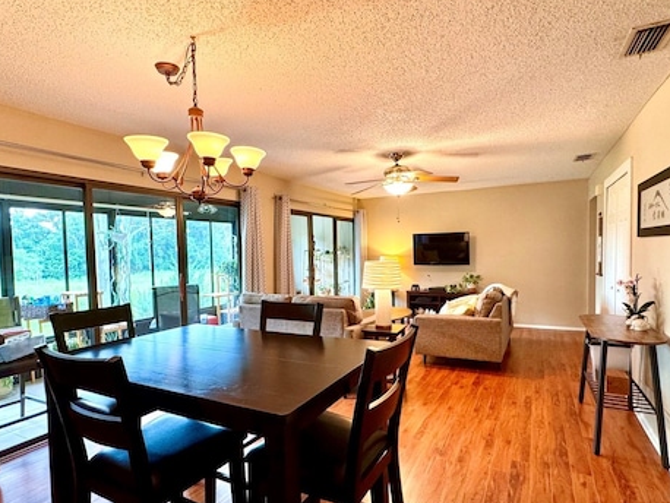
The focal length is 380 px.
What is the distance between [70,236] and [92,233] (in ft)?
0.53

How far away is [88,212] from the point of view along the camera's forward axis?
3269 mm

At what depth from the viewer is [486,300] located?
4.30 m

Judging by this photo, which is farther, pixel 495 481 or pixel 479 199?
pixel 479 199

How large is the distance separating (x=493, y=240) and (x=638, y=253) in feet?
11.8

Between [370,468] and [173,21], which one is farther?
[173,21]

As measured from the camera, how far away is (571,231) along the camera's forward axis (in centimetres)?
621

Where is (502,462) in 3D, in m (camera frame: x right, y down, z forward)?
(1.08, 1.36, 2.39)

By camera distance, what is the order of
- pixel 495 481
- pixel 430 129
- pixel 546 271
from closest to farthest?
pixel 495 481 → pixel 430 129 → pixel 546 271

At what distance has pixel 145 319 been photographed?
3877mm

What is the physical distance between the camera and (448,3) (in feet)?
5.62

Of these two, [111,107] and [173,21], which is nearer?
[173,21]

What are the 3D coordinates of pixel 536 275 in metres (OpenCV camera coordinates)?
(3.40, 0.42, 6.44)

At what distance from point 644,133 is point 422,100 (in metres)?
1.77

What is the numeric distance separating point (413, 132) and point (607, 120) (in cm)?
160

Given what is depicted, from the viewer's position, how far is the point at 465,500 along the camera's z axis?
2029 mm

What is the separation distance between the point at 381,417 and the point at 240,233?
12.5 ft

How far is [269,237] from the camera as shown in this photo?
5.32 meters

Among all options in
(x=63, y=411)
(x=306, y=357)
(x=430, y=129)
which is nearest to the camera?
(x=63, y=411)

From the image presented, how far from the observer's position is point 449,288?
6.73m

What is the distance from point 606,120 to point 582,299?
3840 mm

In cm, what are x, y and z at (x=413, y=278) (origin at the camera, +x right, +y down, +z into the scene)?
(153, 54, 743)

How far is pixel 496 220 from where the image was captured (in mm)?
6731
